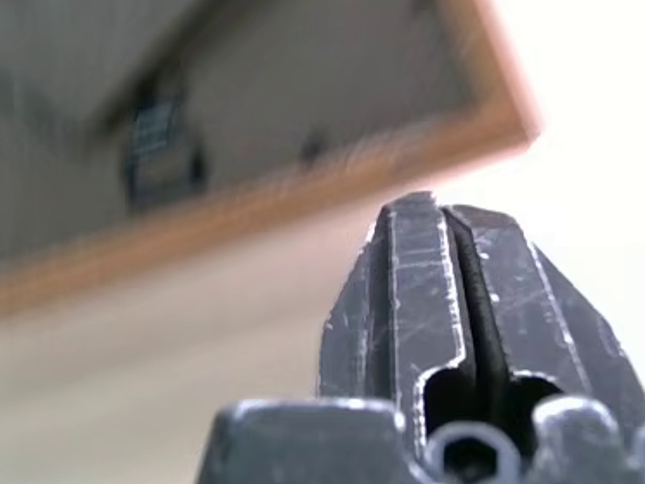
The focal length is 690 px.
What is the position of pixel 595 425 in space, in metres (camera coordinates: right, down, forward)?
(0.022, 0.015, 0.054)

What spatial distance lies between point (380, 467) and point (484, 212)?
0.04m

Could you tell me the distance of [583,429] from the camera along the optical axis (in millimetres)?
54

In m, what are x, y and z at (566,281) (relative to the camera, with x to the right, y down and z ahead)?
(0.027, 0.004, 0.074)

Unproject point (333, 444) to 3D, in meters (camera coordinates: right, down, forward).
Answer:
(0.001, 0.015, 0.050)

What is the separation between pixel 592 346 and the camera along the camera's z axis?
65 millimetres

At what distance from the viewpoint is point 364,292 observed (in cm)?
7.6

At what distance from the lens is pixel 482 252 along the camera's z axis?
0.08 m

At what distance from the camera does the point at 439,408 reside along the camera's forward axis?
0.06 metres

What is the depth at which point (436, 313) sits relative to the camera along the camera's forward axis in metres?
0.07

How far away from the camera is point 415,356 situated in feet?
0.21

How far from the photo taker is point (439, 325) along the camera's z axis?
67 millimetres

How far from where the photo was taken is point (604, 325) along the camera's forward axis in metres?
0.07
